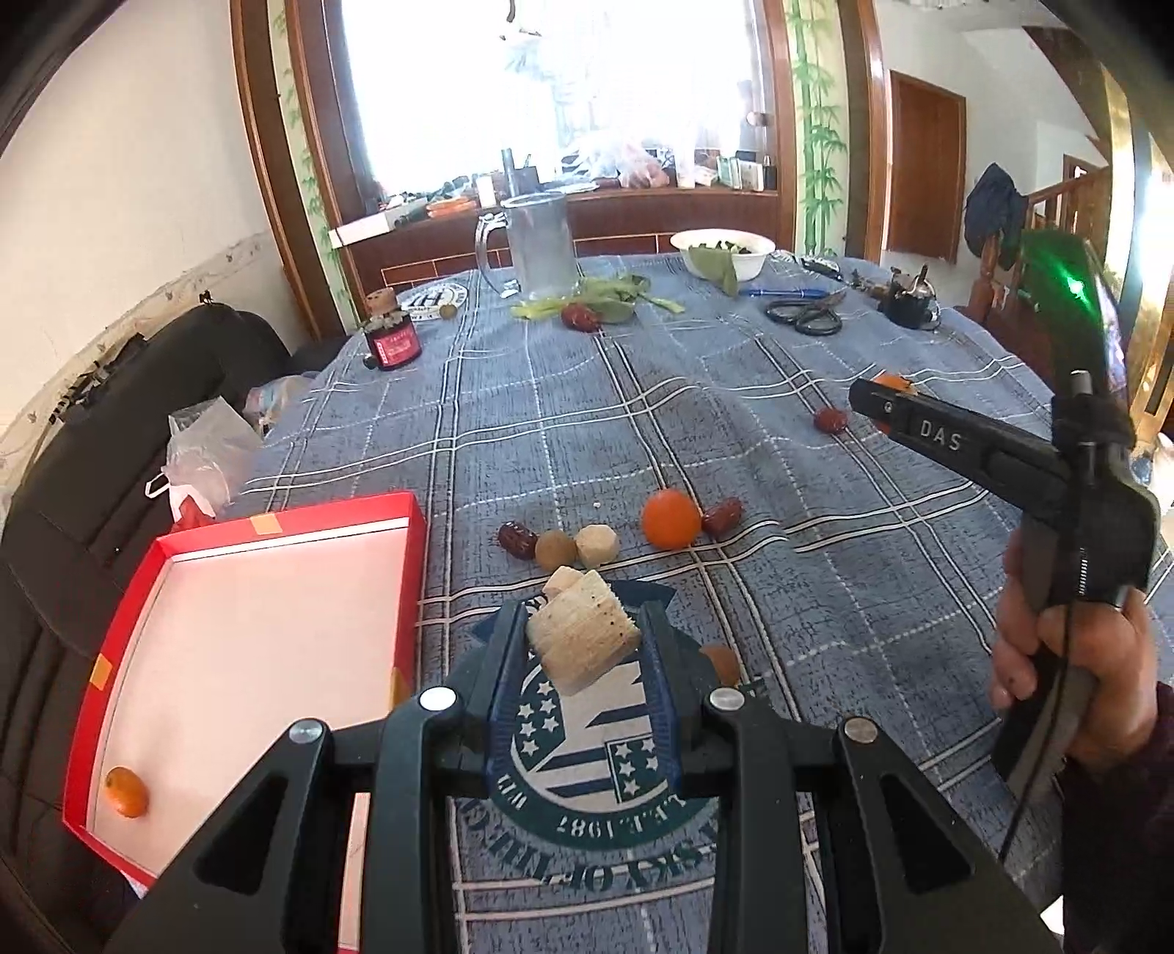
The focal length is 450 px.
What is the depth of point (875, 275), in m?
0.560
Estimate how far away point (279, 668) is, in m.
0.199
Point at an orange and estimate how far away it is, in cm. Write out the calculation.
Position in the image: (670, 518)
Edge pixels: (648, 498), (691, 541)
Size in pixels = √((691 − 648)² + (541 − 498)²) = 61 px
Physical size ≈ 3.2 cm
Depth = focal length × physical size ÷ size in pixels = 450 × 3.2 ÷ 61 = 23.6 cm
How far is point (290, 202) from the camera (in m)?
0.994
